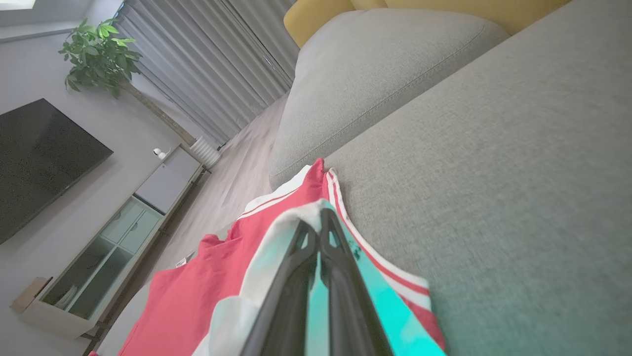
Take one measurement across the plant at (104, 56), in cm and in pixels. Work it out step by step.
Actual size ≈ 71.0 cm
Edges: (62, 49), (136, 62)
Size in the image = √((136 - 62)² + (62 - 49)²) = 75 px
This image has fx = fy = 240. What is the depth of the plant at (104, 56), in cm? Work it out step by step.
Distance from the camera = focal length × actual size / size in the image = 240 × 71.0 / 75 = 227.2 cm
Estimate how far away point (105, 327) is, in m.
1.581
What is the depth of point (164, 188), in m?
2.354
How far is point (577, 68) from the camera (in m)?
0.163
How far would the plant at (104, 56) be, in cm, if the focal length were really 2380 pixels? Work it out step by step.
Distance from the camera = focal length × actual size / size in the image = 2380 × 71.0 / 75 = 2253.1 cm
